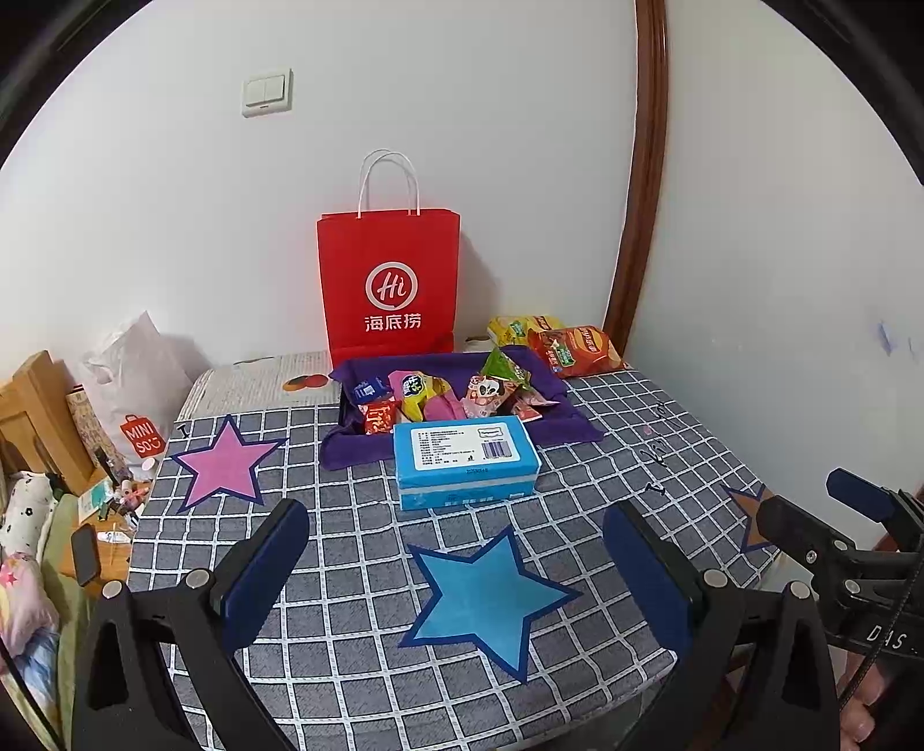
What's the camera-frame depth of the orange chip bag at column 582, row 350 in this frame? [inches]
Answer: 25.2 inches
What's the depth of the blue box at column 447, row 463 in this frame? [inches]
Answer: 14.5 inches
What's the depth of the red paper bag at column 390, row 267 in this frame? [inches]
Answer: 20.7 inches
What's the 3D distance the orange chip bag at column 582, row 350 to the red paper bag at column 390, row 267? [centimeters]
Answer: 38.0 centimeters
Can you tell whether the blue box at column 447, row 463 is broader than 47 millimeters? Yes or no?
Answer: yes
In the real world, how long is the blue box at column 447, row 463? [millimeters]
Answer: 155 millimeters
